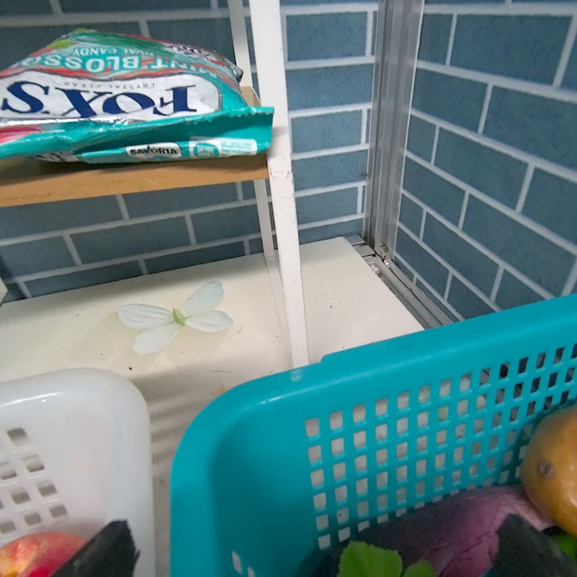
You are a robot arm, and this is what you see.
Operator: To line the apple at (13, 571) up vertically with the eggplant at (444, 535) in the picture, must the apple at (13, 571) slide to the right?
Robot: Yes
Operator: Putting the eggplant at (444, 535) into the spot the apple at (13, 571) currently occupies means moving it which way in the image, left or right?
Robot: Left
